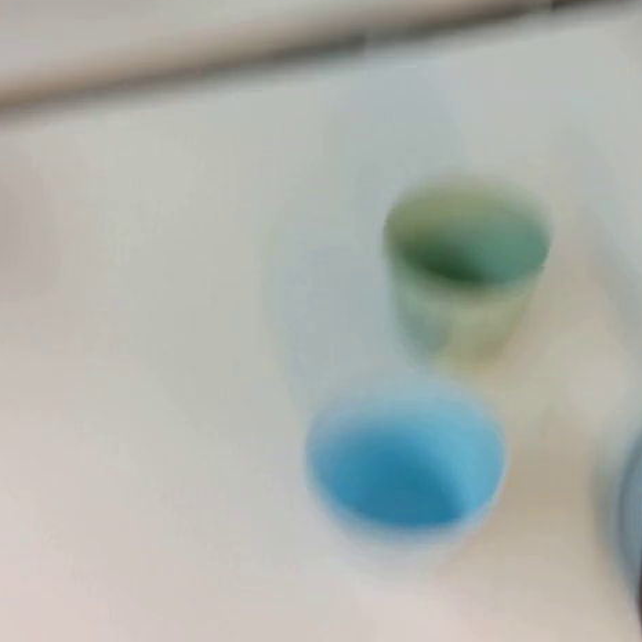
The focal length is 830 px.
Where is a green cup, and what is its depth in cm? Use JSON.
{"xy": [467, 240], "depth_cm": 41.9}
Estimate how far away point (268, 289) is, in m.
0.468
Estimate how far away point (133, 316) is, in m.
0.455
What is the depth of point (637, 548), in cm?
37.2
